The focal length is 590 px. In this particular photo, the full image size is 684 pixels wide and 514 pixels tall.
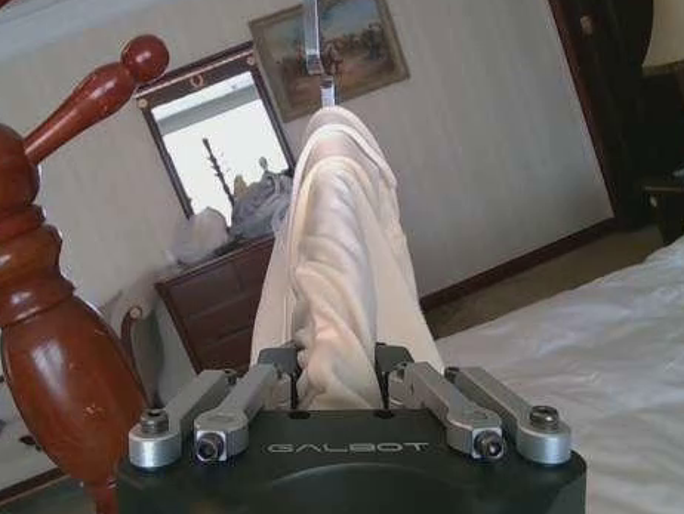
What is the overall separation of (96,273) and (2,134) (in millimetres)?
3204

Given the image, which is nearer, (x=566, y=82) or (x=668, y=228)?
(x=668, y=228)

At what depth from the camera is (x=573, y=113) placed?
12.234 feet

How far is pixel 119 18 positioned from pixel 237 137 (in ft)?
3.075

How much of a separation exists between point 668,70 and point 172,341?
9.292 feet

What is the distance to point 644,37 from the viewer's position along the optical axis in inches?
135.21

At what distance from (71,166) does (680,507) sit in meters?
3.197

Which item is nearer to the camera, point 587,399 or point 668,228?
point 587,399

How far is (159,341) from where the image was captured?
10.956 feet

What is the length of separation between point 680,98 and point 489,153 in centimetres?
108.4

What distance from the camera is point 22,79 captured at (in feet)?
10.102

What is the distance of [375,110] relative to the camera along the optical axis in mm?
3495

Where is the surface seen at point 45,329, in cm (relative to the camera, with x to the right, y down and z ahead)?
(-19.5, 4.8, 37.3)

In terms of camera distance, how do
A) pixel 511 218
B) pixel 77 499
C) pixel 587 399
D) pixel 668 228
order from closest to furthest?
pixel 587 399
pixel 668 228
pixel 77 499
pixel 511 218

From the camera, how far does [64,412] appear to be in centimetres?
37.4

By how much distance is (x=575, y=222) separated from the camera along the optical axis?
12.613ft

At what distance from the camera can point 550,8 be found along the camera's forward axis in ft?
11.792

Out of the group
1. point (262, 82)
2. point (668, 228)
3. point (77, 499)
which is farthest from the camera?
point (262, 82)

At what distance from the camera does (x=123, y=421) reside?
1.291 ft

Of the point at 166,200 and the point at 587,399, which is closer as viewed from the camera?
the point at 587,399

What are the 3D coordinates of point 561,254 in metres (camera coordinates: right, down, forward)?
(1.400, -0.023, 3.838)

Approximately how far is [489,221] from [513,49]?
106.6cm

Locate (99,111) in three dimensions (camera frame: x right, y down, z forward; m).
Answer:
(-0.161, -0.096, 0.372)
